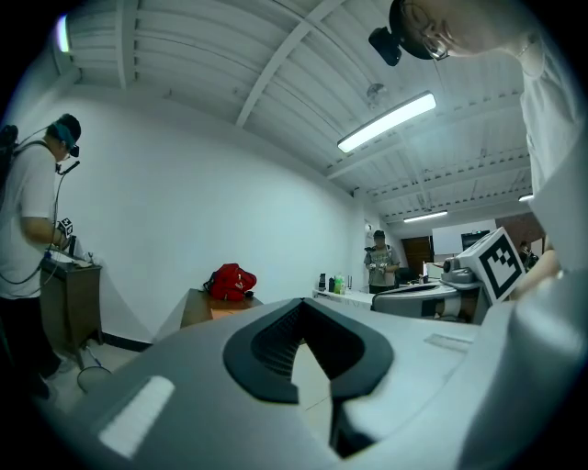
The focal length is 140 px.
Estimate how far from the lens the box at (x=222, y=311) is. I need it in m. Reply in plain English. Along the camera's viewing axis, the box at (x=222, y=311) is 0.60 m out.
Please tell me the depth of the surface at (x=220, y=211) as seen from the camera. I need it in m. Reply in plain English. From the lens, the surface at (x=220, y=211) is about 1.30 m away.
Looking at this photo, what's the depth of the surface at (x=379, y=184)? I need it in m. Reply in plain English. The camera is separated from the surface at (x=379, y=184) by 2.63 m.
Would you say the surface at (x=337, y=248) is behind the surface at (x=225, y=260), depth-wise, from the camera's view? Yes
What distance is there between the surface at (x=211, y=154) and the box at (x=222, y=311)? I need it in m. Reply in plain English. The Euclidean distance from the surface at (x=211, y=154) to the box at (x=222, y=311) measures 1.54 m.
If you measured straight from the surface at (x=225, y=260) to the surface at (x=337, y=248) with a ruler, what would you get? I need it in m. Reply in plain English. Taking depth into account, the surface at (x=225, y=260) and the surface at (x=337, y=248) are 1.80 m apart.
